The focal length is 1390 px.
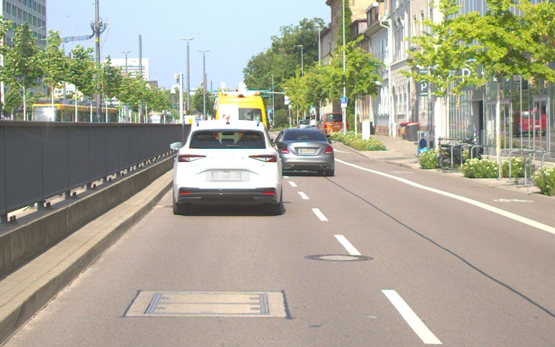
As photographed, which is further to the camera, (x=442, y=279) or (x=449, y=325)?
(x=442, y=279)

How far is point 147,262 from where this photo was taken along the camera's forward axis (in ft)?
48.6

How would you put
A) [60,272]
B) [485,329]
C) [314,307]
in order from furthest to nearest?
[60,272] → [314,307] → [485,329]

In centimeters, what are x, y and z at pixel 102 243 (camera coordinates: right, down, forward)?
(-194, 78, 1543)

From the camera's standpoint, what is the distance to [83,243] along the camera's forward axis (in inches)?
602

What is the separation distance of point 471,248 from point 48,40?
45585 mm

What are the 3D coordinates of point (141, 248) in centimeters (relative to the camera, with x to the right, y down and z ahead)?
(-160, 88, 1639)

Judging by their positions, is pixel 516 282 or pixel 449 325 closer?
pixel 449 325

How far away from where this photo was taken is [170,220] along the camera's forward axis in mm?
21030

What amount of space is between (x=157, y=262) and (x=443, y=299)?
12.9ft

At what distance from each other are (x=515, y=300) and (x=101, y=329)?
385 cm

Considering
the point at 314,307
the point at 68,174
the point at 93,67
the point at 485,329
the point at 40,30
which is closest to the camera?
the point at 485,329

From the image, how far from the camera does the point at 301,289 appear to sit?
12.7 metres

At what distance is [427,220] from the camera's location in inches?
853

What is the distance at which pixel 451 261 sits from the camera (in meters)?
15.4

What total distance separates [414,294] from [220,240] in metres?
5.59

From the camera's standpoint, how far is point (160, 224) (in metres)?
20.1

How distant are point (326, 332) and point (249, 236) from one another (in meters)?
8.23

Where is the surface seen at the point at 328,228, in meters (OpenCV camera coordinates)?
(0.73, 0.78, 19.98)

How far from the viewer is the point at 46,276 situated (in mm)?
12070

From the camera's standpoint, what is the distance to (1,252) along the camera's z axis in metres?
11.6

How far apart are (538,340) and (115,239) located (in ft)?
25.8

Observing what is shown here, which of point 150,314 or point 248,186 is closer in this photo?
point 150,314
